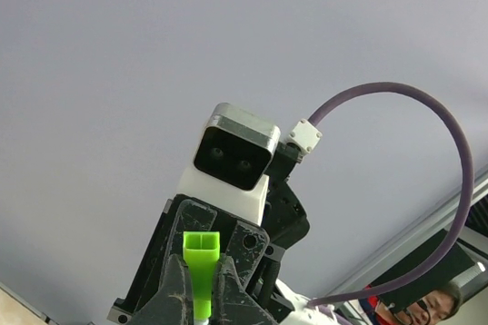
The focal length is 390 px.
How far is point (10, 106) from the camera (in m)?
0.629
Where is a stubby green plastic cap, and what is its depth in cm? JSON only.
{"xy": [199, 241], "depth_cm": 14.3}
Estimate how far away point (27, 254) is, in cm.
72.0
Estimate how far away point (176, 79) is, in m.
0.641
